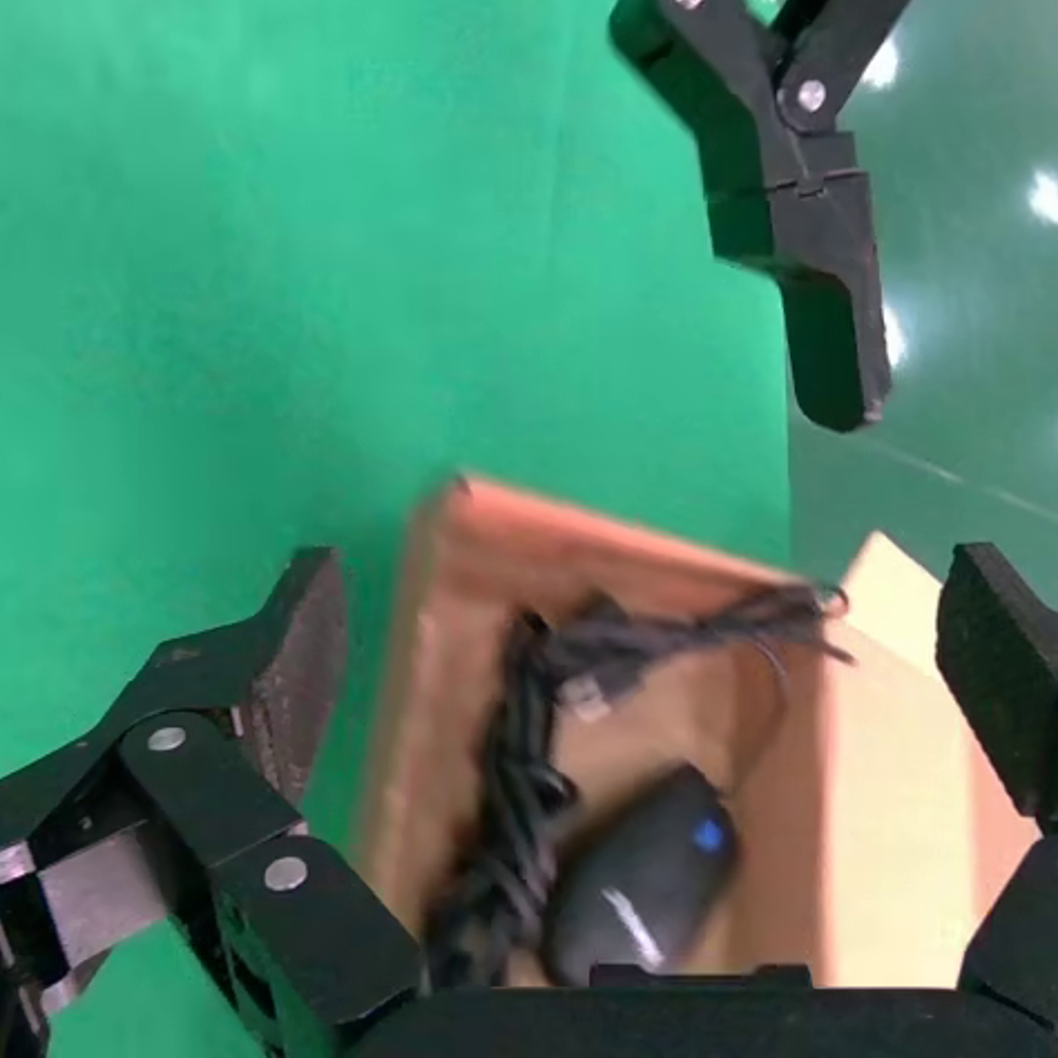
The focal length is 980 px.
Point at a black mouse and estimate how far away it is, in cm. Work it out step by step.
Location: (641, 869)
Opposite edges: (588, 839), (696, 947)
Size in pixels = √((696 − 588)² + (947 − 839)²) = 153 px
Real size ≈ 6.3 cm
Distance = focal length × real size / size in pixels = 980 × 6.3 / 153 = 40.4 cm
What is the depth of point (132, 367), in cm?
34.1
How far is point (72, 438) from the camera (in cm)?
32.6
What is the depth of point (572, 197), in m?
0.459
